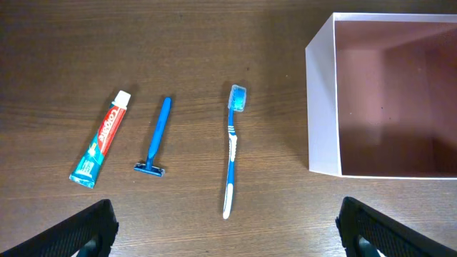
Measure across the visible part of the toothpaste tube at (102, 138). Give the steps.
True size ~ 14.2 cm
Endpoints: (80, 183), (126, 92)
Size in pixels = sqrt((126 - 80)**2 + (183 - 92)**2) = 102 px
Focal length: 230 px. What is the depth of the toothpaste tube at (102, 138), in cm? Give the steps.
Depth = focal length * true size / size in pixels = 230 * 14.2 / 102 = 32.0 cm
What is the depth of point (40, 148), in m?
0.336
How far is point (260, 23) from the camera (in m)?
0.365
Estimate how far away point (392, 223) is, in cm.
7.0
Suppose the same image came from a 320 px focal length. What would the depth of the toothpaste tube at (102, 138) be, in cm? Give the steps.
Depth = focal length * true size / size in pixels = 320 * 14.2 / 102 = 44.5 cm
